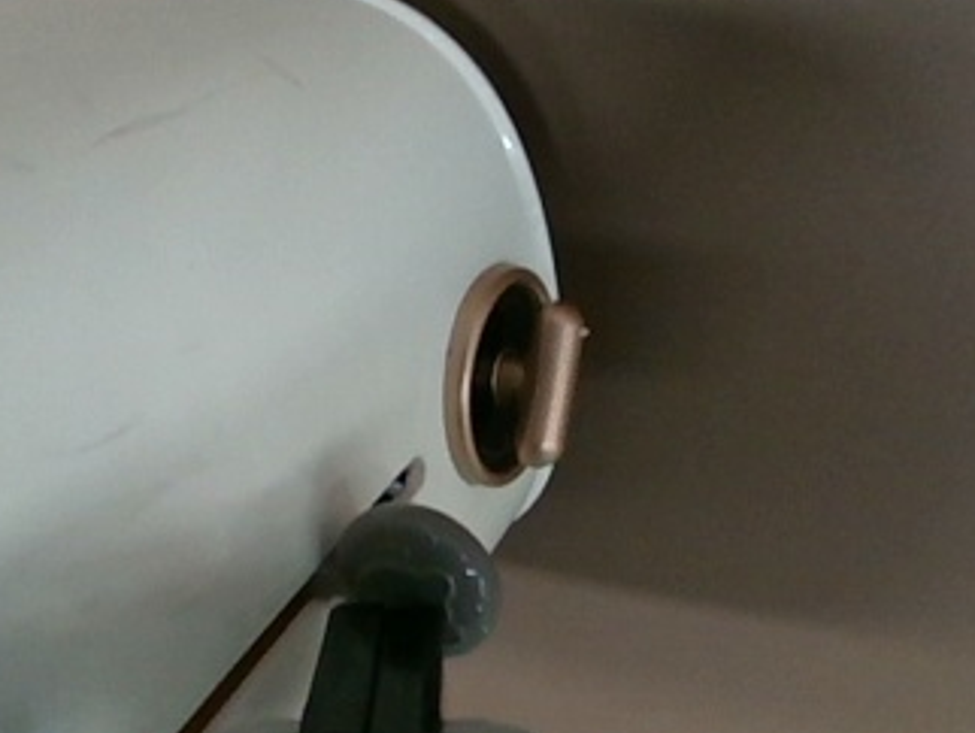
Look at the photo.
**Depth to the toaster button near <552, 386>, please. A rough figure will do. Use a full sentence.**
From the lens, the toaster button near <552, 386> is about 8 inches away.

